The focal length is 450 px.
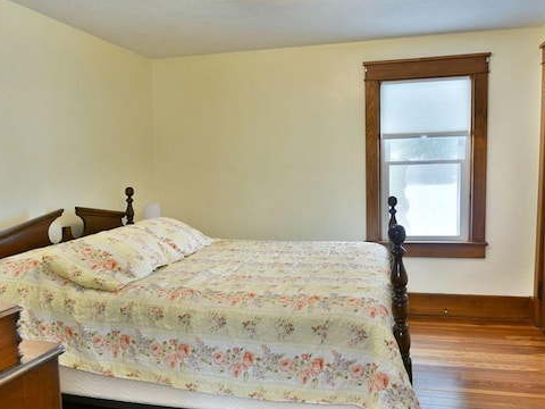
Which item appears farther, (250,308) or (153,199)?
(153,199)

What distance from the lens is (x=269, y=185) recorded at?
13.7 feet

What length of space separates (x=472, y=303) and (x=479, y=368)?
3.42ft

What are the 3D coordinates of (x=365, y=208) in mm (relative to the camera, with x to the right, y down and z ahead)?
(819, 35, 3965)

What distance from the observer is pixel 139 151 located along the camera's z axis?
418cm

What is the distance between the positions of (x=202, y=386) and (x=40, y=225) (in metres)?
1.62

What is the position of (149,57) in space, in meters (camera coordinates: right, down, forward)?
(-1.14, -1.37, 4.30)

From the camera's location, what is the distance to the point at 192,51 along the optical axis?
13.5 ft

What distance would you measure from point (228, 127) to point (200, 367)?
103 inches

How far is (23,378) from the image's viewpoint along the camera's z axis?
110 centimetres

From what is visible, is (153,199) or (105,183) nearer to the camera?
(105,183)

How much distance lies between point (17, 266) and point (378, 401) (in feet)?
6.43

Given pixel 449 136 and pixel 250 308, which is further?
pixel 449 136

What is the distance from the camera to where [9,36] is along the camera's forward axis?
2.87 m

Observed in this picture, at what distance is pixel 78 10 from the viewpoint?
120 inches

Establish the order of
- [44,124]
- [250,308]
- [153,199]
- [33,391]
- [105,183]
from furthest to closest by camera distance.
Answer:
[153,199]
[105,183]
[44,124]
[250,308]
[33,391]

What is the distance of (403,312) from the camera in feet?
6.52

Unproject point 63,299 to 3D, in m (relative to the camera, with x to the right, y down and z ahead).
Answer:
(-1.05, 0.48, 2.31)

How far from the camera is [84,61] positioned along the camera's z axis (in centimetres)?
350

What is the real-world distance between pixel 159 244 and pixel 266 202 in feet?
4.82

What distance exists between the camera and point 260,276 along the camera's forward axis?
2.50 m

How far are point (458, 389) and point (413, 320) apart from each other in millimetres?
1209

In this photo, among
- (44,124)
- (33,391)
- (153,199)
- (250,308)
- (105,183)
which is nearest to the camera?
(33,391)
